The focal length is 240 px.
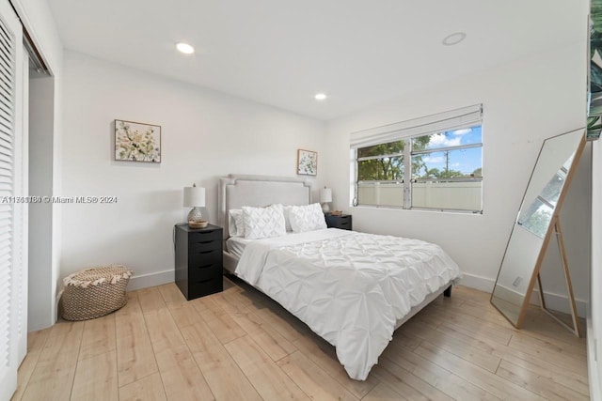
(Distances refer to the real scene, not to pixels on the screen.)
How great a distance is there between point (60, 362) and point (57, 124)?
1982 mm

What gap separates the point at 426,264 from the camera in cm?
212

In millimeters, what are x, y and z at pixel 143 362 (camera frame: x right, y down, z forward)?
(-1079, 1115, 1612)

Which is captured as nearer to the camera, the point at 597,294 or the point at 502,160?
the point at 597,294

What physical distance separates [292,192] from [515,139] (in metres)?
2.96

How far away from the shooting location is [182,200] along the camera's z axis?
3.09m

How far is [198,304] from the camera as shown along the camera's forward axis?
2457mm

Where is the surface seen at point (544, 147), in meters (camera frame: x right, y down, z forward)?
(2.46, -0.53, 2.38)

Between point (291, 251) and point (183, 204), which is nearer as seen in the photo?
point (291, 251)

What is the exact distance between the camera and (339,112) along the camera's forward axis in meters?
4.25

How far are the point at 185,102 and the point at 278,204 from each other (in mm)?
1889

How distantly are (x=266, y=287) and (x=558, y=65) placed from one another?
11.8 feet

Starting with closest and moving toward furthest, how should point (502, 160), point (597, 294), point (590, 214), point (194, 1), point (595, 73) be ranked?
1. point (595, 73)
2. point (597, 294)
3. point (194, 1)
4. point (590, 214)
5. point (502, 160)

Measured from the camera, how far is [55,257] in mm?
2086

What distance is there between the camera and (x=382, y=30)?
210cm

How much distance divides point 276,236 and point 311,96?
2150 mm

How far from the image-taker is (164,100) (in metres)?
2.95

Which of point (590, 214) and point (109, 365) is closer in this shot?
point (109, 365)

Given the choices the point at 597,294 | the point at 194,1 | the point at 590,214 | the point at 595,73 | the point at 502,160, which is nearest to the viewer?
the point at 595,73

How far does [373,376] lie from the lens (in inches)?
59.9

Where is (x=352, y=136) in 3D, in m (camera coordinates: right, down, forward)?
(0.92, -1.15, 4.23)

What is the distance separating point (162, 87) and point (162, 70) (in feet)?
0.65

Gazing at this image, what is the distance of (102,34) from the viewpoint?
7.13 feet
